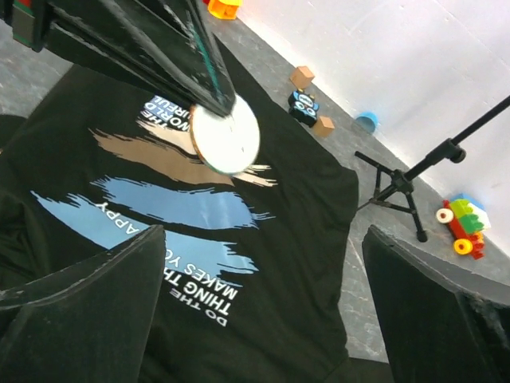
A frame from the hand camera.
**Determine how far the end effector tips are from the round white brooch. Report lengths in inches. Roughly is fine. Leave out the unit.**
2

